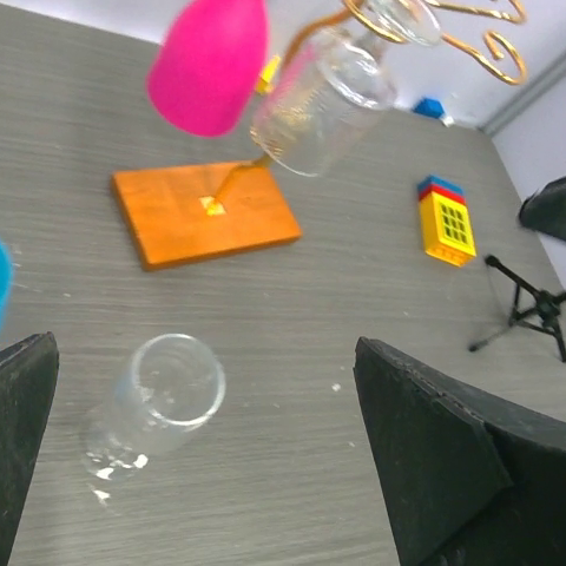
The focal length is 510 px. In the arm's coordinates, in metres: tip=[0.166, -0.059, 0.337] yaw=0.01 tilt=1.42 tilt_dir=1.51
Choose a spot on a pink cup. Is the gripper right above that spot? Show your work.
Pink cup: pixel (211, 56)
Going straight down, the gripper lands at: (51, 499)
Error right in the picture: about 0.037 m
Error up in the picture: about 0.258 m
Picture right, in the arm's axes = (cos(yaw), sin(yaw)) = (cos(0.01), sin(0.01)) = (1.000, 0.010)
Picture up, in the arm's axes = (-sin(yaw), cos(yaw)) = (-0.010, 1.000)
Move = error right * picture right + error up * picture up = 0.037 * (1.000, 0.010) + 0.258 * (-0.010, 1.000) = (0.034, 0.258) m
Target = tip + move = (0.166, -0.059) + (0.034, 0.258) = (0.200, 0.199) m
Distance to move = sqrt(0.034^2 + 0.258^2) = 0.260 m
Lined up (within 0.02 m)? 0.260 >= 0.02, so no
